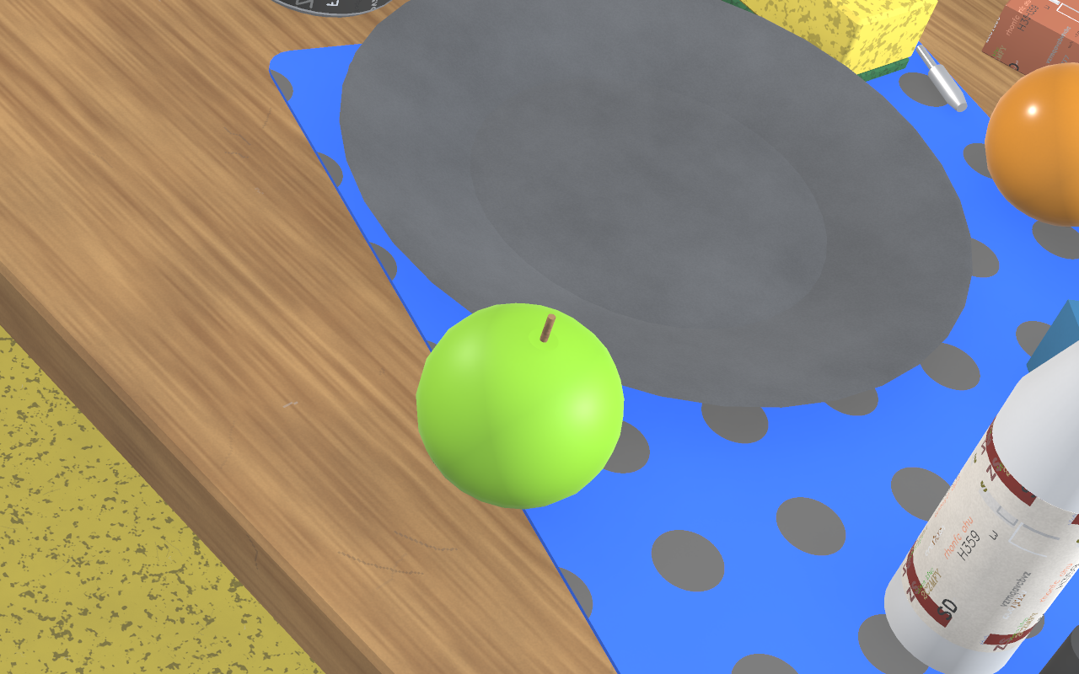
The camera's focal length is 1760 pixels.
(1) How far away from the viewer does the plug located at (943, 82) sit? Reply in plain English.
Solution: I'd estimate 809 mm.
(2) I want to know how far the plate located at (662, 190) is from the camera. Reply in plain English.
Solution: Maybe 705 mm.
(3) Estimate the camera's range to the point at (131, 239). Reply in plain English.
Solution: That's 619 mm.
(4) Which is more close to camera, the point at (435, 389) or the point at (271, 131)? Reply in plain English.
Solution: That's the point at (435, 389).
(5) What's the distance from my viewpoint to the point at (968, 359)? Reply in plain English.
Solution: The point at (968, 359) sits about 685 mm away.
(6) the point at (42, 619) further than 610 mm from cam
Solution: Yes.
